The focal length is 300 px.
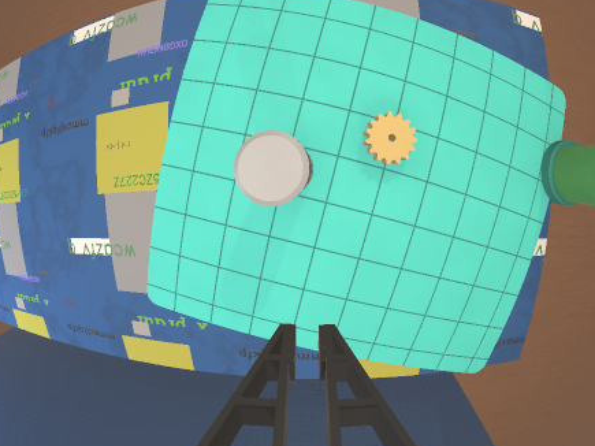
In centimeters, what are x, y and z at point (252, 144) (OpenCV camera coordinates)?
(-3.1, -5.3, 20.1)

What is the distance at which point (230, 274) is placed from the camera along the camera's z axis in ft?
1.186

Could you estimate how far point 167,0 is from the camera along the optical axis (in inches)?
12.05

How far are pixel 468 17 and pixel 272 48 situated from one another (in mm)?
253

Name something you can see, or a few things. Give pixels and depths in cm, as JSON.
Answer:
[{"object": "gear", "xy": [398, 137], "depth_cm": 29.7}, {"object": "can", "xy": [272, 168], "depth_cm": 20.3}]

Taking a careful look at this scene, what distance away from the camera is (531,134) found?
30.1cm

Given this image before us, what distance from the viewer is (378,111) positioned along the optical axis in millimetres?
316

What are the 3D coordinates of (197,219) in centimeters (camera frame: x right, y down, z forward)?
(-12.0, -0.4, 35.3)

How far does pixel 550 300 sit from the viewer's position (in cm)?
105.8

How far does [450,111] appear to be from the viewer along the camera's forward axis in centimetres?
30.8

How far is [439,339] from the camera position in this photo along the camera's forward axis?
358 millimetres

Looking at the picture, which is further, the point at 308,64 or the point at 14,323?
the point at 14,323

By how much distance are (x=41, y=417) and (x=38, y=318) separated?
10.12 inches

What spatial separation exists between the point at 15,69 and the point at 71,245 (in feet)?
1.180

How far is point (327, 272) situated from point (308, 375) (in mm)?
154

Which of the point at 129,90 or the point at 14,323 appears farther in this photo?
the point at 14,323

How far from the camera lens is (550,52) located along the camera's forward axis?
34.09 inches

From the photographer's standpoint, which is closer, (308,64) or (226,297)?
(308,64)
